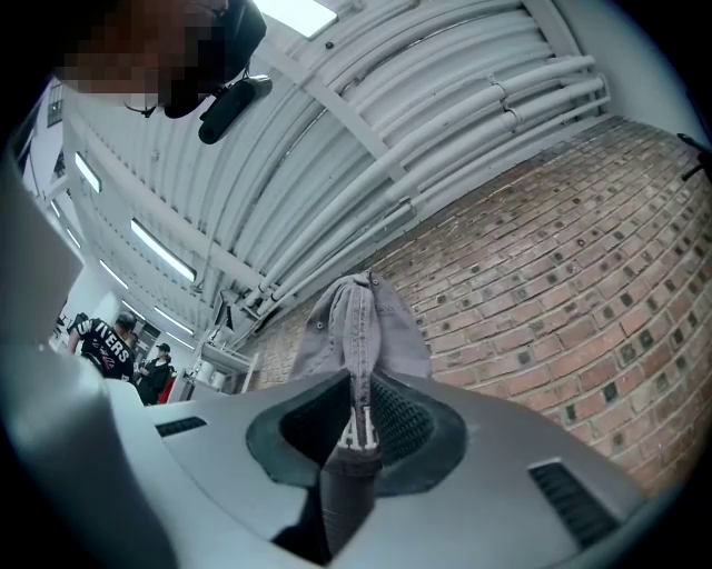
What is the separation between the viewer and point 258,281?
6.434 ft

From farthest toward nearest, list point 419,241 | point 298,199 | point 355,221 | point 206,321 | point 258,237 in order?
point 206,321 → point 258,237 → point 298,199 → point 355,221 → point 419,241

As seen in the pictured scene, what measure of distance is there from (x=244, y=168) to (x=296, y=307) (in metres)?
1.45

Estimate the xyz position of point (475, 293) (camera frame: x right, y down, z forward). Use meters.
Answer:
(0.413, 0.035, 0.516)

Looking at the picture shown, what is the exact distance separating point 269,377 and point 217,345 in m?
0.73

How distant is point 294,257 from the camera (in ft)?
4.16

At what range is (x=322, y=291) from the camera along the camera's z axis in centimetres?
150.7

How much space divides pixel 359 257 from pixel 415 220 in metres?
0.49

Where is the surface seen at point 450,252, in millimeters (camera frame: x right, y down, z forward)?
(425, -144, 708)

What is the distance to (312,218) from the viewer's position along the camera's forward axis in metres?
1.44

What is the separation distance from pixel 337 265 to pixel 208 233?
5.621ft

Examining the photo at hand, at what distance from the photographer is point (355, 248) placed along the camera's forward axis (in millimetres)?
1155

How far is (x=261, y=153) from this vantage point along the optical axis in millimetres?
1015

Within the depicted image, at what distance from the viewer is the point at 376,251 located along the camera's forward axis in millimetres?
1225

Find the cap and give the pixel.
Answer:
(362, 332)

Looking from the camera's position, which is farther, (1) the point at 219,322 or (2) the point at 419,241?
(1) the point at 219,322

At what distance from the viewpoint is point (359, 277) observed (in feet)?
0.51

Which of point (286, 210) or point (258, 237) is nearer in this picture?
point (286, 210)
